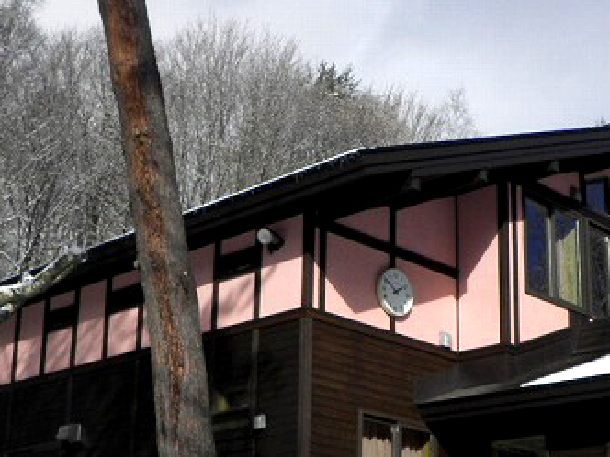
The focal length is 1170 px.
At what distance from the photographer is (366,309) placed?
1499 centimetres

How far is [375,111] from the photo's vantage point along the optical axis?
35194mm

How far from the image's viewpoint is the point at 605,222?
17197 mm

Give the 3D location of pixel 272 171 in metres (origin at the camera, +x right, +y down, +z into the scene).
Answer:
(-0.82, -1.44, 30.10)

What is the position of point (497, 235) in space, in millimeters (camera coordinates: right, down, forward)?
(2599, 102, 15749)

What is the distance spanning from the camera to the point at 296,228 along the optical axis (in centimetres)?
1478

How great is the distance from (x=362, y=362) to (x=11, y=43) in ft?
46.6

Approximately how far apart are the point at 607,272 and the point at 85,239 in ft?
50.7

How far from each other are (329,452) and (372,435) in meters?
0.93

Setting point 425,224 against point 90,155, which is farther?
point 90,155

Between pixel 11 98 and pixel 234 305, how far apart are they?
13.8 meters

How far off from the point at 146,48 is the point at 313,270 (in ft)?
16.5

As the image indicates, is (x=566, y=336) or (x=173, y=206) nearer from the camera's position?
(x=173, y=206)

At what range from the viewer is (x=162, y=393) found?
9.45 m

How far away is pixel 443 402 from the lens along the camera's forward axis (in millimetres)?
14910

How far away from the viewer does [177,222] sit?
9819 millimetres

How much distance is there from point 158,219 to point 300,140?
21.5 metres

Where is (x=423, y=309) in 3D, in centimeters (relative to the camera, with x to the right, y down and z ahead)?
(161, 110, 1572)

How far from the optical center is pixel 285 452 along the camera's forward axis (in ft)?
45.5

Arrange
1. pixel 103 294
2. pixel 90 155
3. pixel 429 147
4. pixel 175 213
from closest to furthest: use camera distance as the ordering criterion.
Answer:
pixel 175 213
pixel 429 147
pixel 103 294
pixel 90 155

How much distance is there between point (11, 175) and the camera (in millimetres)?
26968

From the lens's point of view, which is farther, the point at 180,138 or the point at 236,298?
the point at 180,138

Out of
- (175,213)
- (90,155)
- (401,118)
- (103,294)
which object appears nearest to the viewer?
(175,213)
